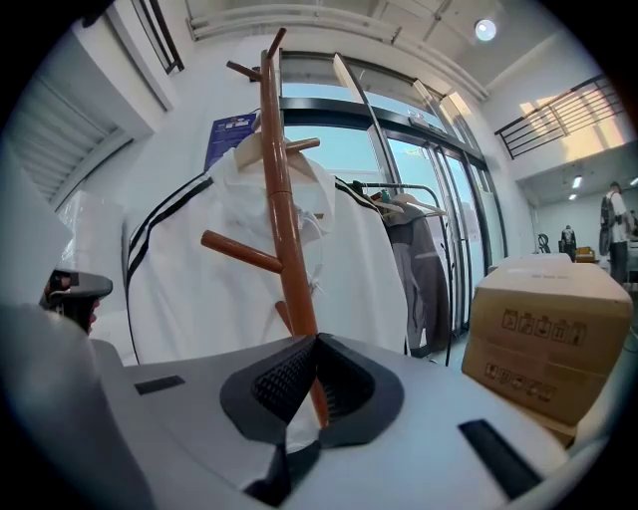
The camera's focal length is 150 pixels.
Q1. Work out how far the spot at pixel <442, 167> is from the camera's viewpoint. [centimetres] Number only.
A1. 133.7

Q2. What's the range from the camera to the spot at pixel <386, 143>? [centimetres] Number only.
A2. 117.4

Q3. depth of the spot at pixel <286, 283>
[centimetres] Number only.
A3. 17.2

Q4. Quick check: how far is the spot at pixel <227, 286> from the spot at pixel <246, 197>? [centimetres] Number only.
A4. 12.4

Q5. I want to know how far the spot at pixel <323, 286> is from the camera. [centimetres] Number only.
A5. 23.5

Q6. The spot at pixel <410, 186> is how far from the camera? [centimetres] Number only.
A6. 80.4

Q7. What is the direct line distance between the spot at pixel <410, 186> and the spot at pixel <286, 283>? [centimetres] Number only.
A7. 100.1

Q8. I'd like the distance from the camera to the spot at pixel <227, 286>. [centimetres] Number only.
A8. 18.1

